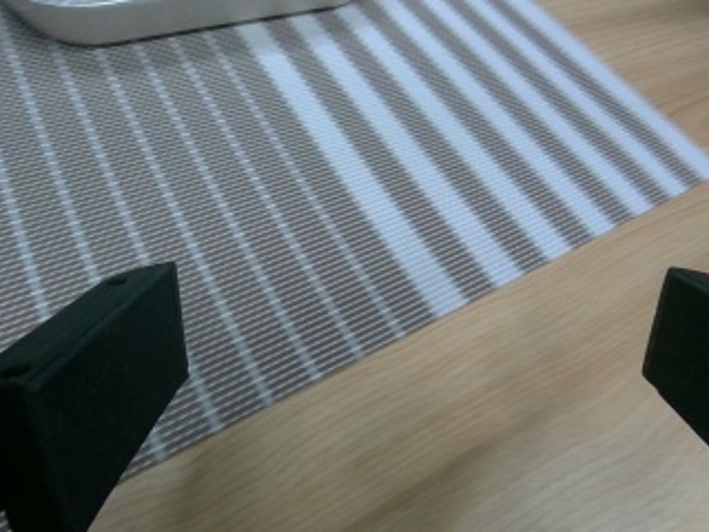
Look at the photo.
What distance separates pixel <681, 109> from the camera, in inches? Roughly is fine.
I'd estimate 8 in.
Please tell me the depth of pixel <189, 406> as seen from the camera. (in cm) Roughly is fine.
Around 11 cm.
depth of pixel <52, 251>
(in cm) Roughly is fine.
That's 13 cm.
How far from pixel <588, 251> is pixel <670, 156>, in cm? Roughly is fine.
~7 cm
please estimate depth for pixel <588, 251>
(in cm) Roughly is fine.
About 16 cm from the camera.
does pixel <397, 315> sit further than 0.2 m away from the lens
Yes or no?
No.
